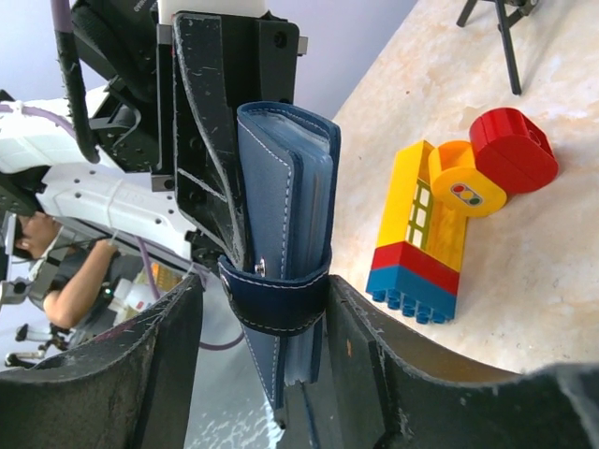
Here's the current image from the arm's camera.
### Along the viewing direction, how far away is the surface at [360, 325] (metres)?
Maybe 0.10 metres.

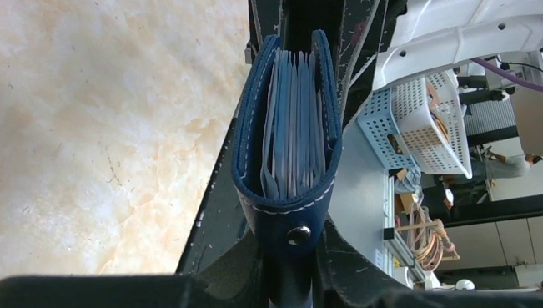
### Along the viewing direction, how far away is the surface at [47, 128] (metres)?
Maybe 0.26 metres.

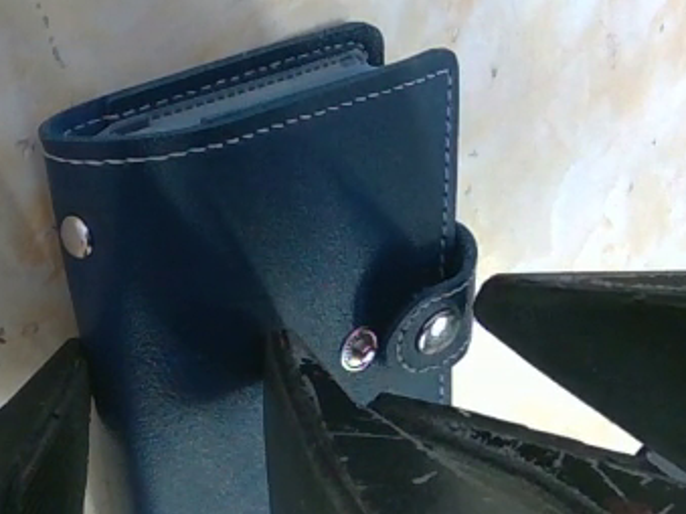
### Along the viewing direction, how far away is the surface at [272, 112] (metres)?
Maybe 0.13 metres.

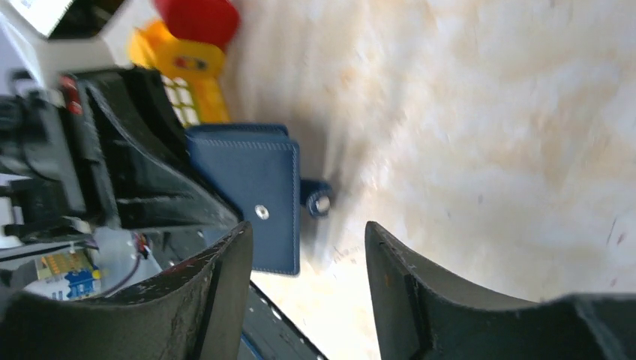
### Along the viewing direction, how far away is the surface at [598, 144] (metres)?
Maybe 0.13 metres.

